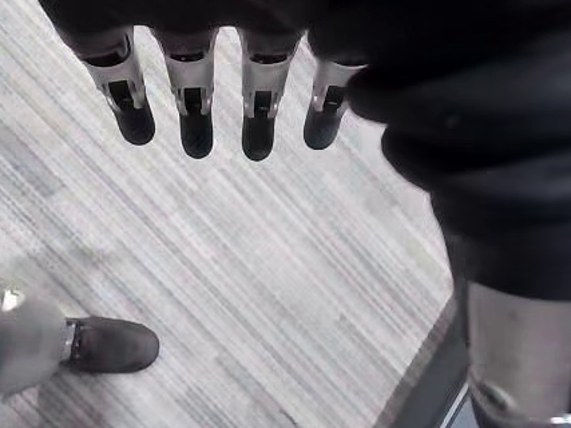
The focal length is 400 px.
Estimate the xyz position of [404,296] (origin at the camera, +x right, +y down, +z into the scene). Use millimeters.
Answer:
(208, 146, 734)

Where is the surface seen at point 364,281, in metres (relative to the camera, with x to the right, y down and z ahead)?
(0.134, 0.117, 0.707)

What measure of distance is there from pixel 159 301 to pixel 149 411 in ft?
0.470

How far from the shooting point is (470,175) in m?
0.067

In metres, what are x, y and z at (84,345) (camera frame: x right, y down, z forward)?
(-0.235, 0.154, 0.445)

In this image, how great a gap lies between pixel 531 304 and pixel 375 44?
0.167 feet

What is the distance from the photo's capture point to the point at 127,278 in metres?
0.536

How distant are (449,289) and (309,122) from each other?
698 millimetres

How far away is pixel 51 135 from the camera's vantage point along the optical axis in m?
0.549

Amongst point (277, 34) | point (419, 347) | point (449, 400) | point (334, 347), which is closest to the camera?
point (277, 34)

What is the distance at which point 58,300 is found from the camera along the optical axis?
0.489 m

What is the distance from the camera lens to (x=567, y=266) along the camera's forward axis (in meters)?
0.068

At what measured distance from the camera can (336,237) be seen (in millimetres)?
710

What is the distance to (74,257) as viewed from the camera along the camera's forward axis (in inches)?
20.21

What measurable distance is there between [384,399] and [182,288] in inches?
14.59

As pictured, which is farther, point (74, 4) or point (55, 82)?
point (55, 82)

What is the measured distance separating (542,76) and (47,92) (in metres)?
0.650

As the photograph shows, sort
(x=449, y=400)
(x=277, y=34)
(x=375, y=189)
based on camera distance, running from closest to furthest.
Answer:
(x=277, y=34)
(x=449, y=400)
(x=375, y=189)

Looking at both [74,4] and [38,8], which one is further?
[38,8]

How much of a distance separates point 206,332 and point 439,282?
17.79 inches

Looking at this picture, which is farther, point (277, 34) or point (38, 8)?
point (38, 8)

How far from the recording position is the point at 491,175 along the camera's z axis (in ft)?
0.214

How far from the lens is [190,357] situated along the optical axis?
0.540 m
